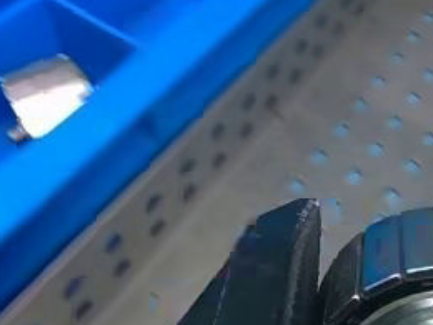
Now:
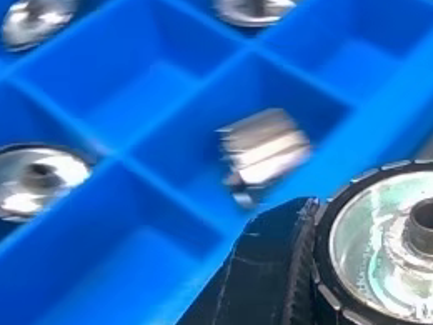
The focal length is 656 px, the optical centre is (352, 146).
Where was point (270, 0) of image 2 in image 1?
out of view
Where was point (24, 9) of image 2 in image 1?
out of view
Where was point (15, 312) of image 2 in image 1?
out of view
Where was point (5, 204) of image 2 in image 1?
out of view
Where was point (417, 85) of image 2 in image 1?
[210, 29]
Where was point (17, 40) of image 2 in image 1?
out of view
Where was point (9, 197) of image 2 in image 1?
out of view
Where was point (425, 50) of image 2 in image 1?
out of view
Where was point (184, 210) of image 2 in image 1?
out of view
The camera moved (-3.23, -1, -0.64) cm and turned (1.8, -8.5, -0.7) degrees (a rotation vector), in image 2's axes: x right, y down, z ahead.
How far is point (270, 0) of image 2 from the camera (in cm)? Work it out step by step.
Match in image 1: out of view, so can't triangulate
Estimated depth: about 26.3 cm
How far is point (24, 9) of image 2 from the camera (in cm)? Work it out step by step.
Match in image 1: out of view, so can't triangulate
Estimated depth: about 25.2 cm
